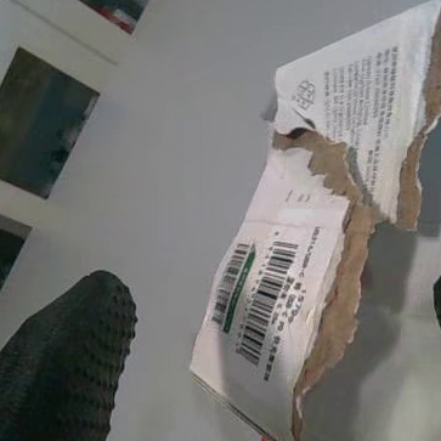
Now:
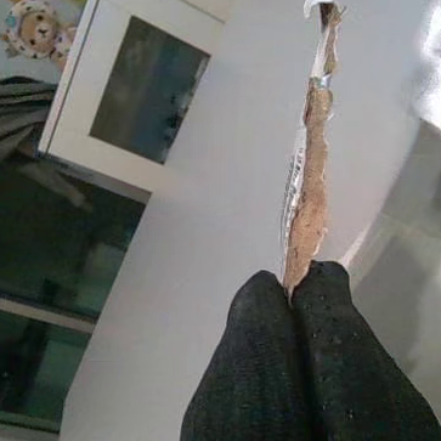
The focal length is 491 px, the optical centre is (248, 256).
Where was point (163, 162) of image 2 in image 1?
[46, 196]
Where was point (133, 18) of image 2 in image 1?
[19, 49]
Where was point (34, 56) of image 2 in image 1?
out of view
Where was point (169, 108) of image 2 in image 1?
[55, 142]
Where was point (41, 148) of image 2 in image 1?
out of view
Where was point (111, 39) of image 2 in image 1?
out of view
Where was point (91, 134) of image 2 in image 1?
out of view
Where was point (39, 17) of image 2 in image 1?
out of view
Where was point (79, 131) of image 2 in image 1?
out of view
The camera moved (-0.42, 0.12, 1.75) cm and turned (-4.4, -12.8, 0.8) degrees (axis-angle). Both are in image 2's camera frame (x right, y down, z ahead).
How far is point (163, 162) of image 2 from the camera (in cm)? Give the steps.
In image 1: (46, 196)
Lens distortion: small
Corrected for the turn = (46, 196) rotated by (4.4, 12.8, -0.8) degrees = (163, 164)
Shift in y = 164 − 162 = 2 px, too small to triangulate
Depth ≈ 99.9 cm
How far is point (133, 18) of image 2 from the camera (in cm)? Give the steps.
In image 1: (19, 49)
Lens distortion: small
Corrected for the turn = (19, 49) rotated by (4.4, 12.8, -0.8) degrees = (134, 23)
Shift in y = 23 − 18 = 5 px, too small to triangulate
Depth ≈ 89.1 cm
